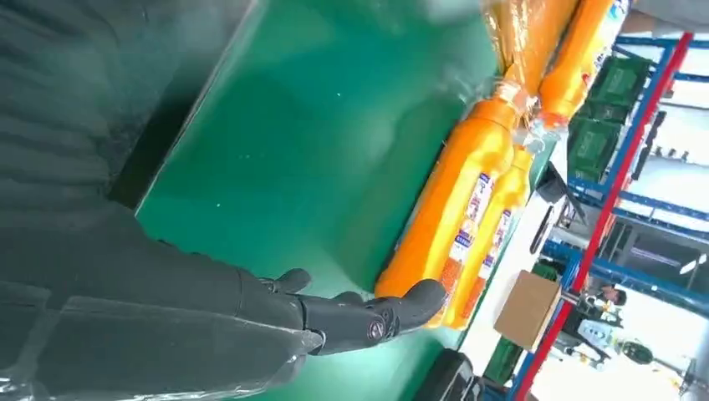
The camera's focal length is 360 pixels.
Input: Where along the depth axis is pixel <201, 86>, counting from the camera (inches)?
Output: It's 7.3 in away.
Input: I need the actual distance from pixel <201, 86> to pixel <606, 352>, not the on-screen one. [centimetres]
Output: Just about 414.9 cm.
